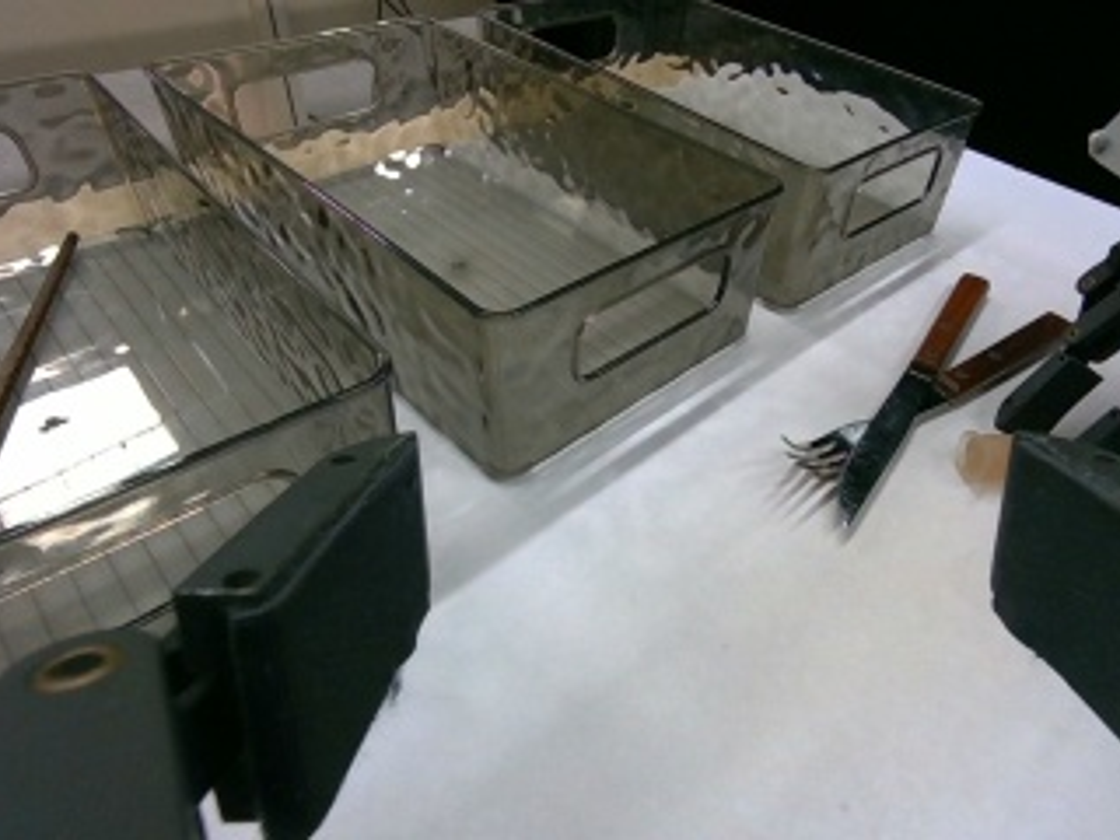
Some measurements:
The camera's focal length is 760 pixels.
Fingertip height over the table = 131 millimetres.
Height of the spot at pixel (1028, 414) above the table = 17 millimetres.
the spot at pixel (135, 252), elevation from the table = 0 millimetres.
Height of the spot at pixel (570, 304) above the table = 70 millimetres.
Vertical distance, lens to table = 213 millimetres.
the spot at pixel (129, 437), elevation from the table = 0 millimetres.
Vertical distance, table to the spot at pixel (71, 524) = 73 millimetres.
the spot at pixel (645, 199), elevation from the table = 38 millimetres.
